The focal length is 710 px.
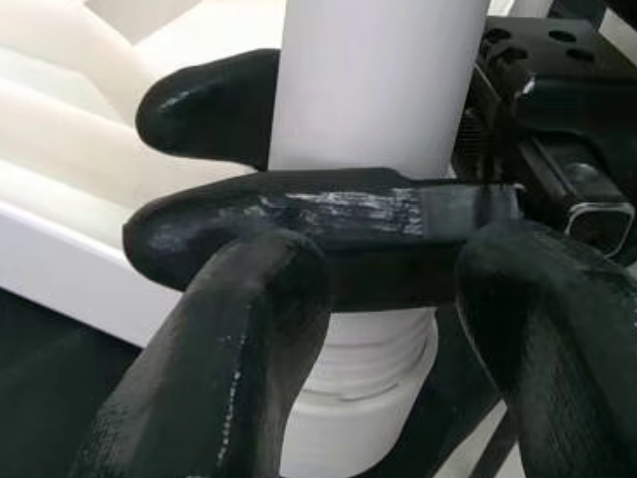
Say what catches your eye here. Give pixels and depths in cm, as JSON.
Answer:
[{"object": "socket collar", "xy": [353, 402], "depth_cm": 18.2}]

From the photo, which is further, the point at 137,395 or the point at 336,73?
the point at 336,73

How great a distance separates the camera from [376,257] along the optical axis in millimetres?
119

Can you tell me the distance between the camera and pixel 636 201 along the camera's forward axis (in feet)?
0.451

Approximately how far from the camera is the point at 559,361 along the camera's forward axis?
0.230 ft

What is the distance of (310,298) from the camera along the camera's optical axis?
9.7cm

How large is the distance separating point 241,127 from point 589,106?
0.082m

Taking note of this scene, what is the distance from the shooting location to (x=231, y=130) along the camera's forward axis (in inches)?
6.90

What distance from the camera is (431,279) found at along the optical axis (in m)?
0.122

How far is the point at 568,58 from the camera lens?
0.463ft

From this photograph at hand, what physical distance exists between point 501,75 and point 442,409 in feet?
0.408

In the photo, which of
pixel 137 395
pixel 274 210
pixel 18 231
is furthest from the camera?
pixel 18 231

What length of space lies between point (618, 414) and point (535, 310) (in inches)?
0.73

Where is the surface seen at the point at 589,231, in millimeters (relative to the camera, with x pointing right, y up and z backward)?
(48, 1, -124)

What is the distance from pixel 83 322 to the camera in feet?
0.756

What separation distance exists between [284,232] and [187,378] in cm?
4.5

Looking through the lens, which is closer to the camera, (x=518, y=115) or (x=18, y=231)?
(x=518, y=115)

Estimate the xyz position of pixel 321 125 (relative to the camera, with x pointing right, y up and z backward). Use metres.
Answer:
(0.001, 0.022, -0.135)
